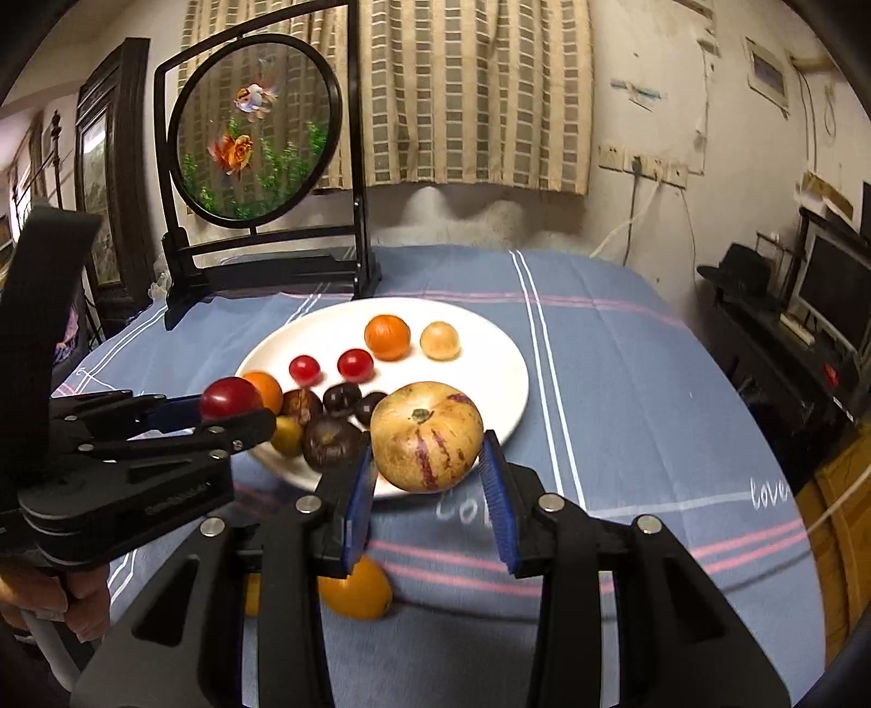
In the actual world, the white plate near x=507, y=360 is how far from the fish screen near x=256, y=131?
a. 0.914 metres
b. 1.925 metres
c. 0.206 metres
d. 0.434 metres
d. 0.434 metres
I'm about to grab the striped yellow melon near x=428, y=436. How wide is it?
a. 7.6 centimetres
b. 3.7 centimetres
b. 3.7 centimetres
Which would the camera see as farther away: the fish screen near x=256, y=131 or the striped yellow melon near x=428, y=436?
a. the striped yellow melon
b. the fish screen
b. the fish screen
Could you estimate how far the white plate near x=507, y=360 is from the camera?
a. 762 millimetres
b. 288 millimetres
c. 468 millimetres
b. 288 millimetres
